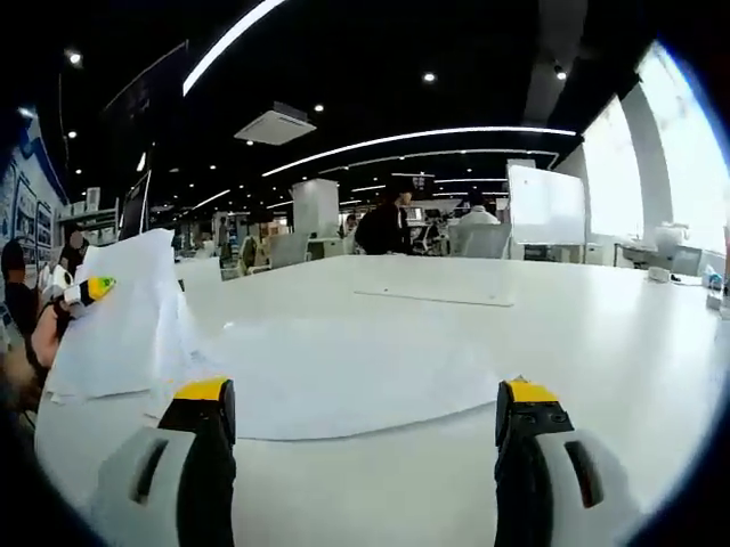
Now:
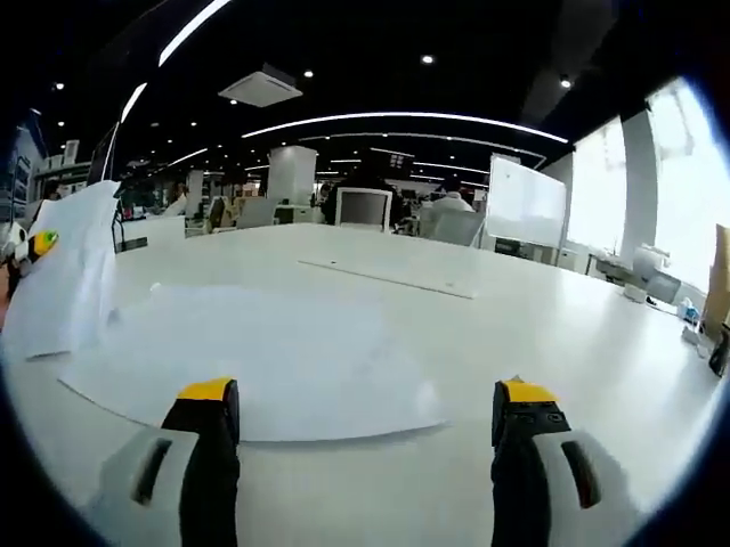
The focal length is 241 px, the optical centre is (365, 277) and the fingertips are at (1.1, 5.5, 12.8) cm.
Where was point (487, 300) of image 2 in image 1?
[525, 305]
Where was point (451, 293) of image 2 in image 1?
[493, 304]
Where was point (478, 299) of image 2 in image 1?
[516, 305]
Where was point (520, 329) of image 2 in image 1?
[557, 325]
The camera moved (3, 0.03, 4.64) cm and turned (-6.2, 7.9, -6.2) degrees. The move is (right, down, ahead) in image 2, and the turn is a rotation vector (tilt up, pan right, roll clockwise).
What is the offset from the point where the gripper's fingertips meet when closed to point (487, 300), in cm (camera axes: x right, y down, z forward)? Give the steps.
Match in image 1: (525, 305)
Lens distortion: too large to triangulate
Estimated depth ≈ 31.1 cm
Right of the camera ≈ 17.4 cm
Down from the camera ≈ 3.3 cm
From the fingertips = (right, down, depth) − fingertips = (17.4, 3.3, 31.1) − (1.1, 5.5, 12.8) = (16.3, -2.2, 18.3) cm
Would closing now pinch that exact spot? no
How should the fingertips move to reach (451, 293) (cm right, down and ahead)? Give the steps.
Match in image 1: (493, 304)
Lens distortion: small
Corrected for the turn = (493, 304) rotated by (6.2, -7.9, 6.2) degrees = (450, 288)
Parallax in y = 288 − 293 = -5 px, too small to triangulate
Estimated depth ≈ 32.5 cm
Right of the camera ≈ 12.1 cm
Down from the camera ≈ 2.3 cm
From the fingertips = (right, down, depth) − fingertips = (12.1, 2.3, 32.5) − (1.1, 5.5, 12.8) = (11.0, -3.2, 19.7) cm
Would closing now pinch that exact spot? no
